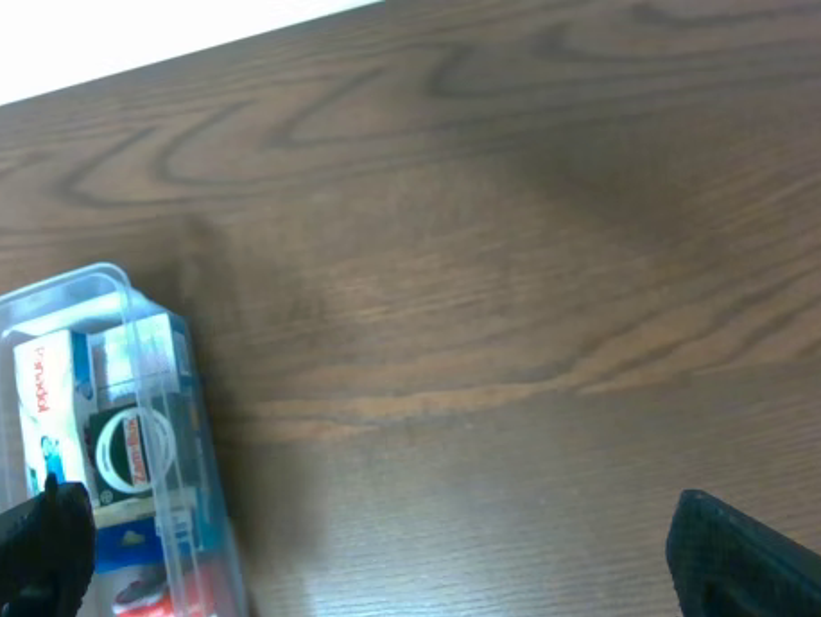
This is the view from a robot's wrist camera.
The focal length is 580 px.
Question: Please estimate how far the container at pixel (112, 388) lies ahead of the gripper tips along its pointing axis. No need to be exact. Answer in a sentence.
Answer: Ignoring sideways offset, the container is ahead of the fingertips along the tool axis by 279mm.

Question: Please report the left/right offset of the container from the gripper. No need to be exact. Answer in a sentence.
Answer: The horizontal offset in the image from the tool tip to the container is 191mm left.

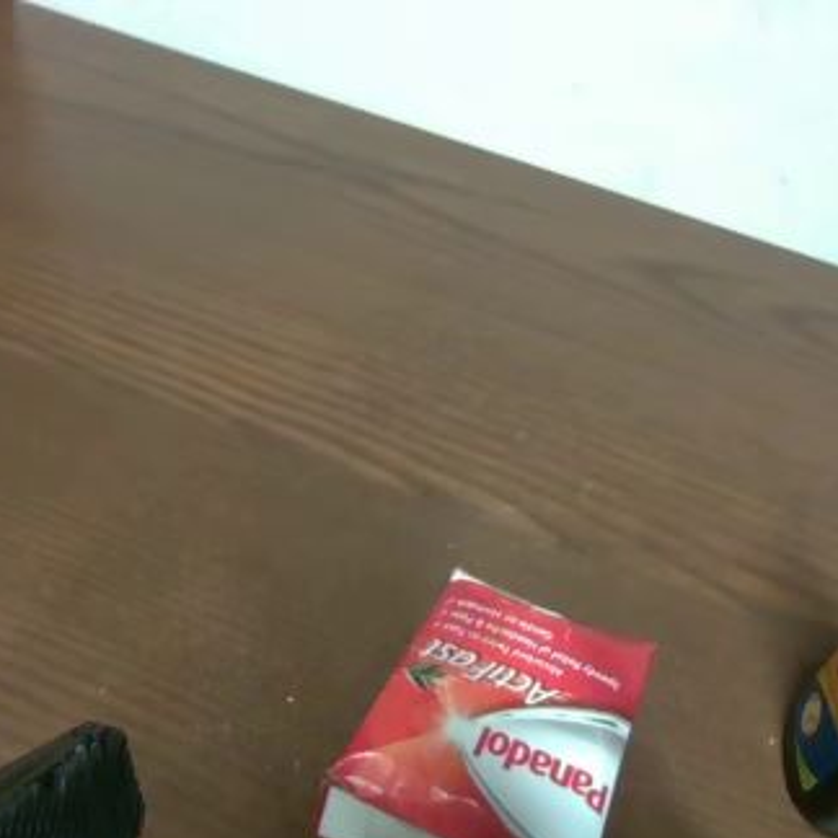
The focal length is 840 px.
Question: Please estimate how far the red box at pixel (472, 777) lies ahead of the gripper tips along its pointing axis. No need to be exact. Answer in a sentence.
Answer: Ignoring sideways offset, the red box is ahead of the fingertips along the tool axis by 89mm.

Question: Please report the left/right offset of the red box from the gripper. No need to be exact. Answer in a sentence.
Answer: The horizontal offset in the image from the tool tip to the red box is 11mm left.

